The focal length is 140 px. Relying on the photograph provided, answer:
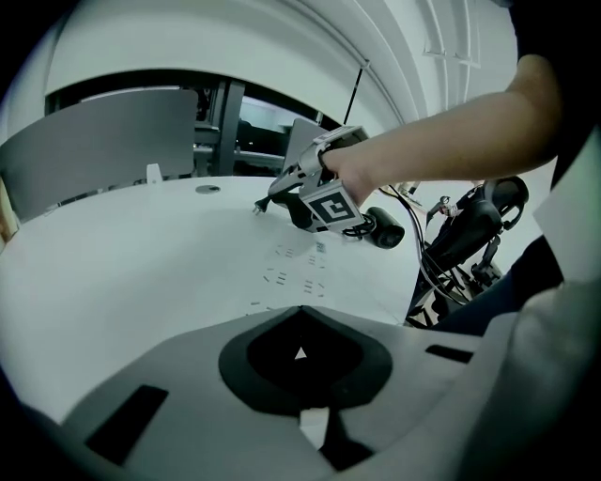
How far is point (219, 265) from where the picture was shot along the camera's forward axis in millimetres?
163

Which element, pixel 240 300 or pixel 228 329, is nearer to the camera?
pixel 228 329

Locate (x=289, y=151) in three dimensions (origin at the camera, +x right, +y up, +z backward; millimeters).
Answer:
(-37, 348, -509)

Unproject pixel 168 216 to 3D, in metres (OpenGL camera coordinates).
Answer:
(-0.238, 0.042, -0.203)

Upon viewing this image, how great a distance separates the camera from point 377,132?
1.219 m

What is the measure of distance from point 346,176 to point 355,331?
0.162m

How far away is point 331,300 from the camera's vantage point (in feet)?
0.557

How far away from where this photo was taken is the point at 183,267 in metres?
0.143

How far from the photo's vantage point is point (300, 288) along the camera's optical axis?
17.2 cm

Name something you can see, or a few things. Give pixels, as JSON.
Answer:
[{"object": "black chair", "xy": [470, 231]}]

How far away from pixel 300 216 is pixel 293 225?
5.4cm

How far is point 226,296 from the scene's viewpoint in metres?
0.135

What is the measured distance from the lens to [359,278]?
0.216 meters

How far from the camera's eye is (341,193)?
0.500ft

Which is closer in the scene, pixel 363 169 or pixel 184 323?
pixel 184 323

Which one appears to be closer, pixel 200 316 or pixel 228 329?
pixel 228 329

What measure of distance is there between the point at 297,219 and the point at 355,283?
14.3 centimetres

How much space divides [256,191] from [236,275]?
30.3 cm
